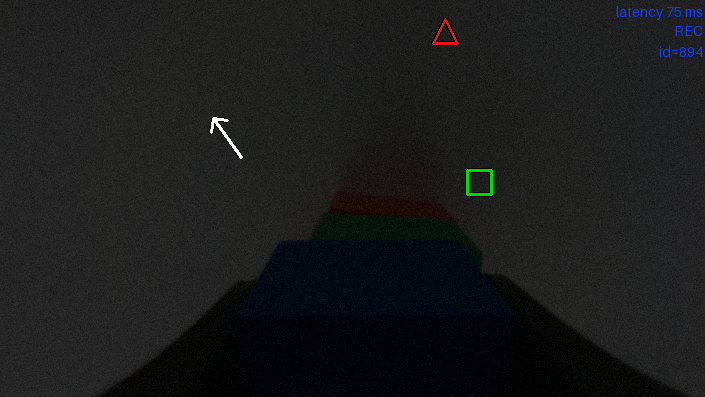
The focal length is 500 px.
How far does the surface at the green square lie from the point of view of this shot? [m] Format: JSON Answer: {"estimate_m": 0.229}
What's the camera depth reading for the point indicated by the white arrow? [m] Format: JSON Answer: {"estimate_m": 0.225}
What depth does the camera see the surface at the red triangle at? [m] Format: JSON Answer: {"estimate_m": 0.226}
